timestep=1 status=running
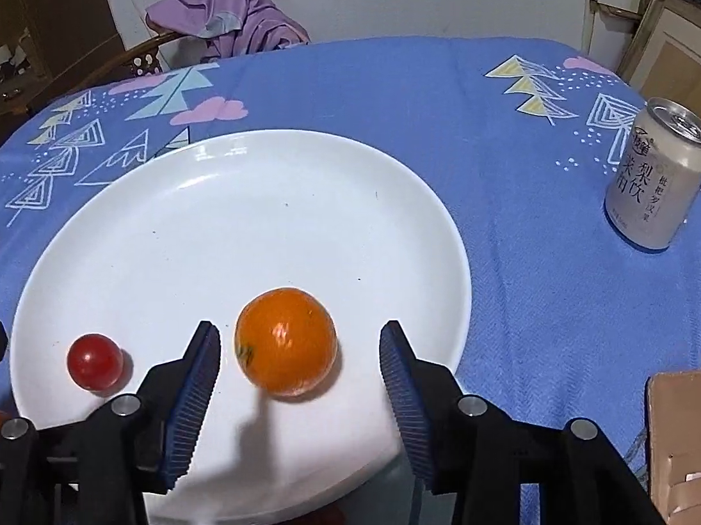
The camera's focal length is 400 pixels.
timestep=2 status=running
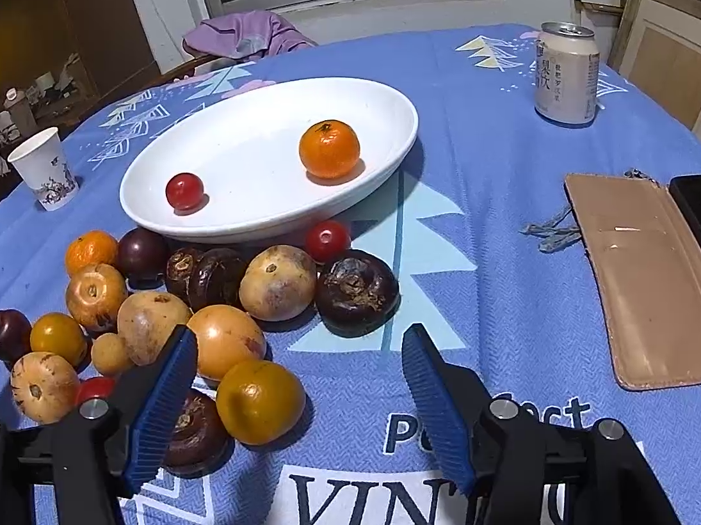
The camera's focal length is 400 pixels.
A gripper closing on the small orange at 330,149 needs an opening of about 4 cm.
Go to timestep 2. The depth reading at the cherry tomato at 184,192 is 29 cm.
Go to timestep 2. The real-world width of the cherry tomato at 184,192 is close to 3 cm.
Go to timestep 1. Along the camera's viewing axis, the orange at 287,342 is 15 cm out.
